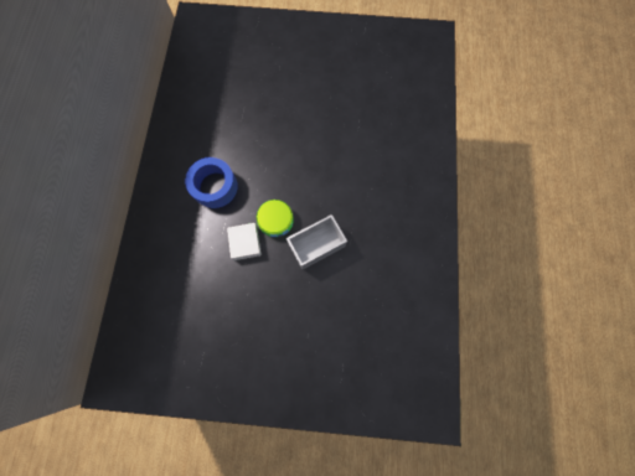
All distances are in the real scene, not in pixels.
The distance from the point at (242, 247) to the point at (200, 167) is 21.8cm.
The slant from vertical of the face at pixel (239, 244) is 90 degrees.
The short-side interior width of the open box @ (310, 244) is 6.2cm.
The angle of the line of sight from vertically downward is 14 degrees.
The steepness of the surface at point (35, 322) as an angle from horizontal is 90 degrees.
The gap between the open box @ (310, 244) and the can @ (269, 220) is 2.5cm.
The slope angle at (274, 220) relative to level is 0 degrees.
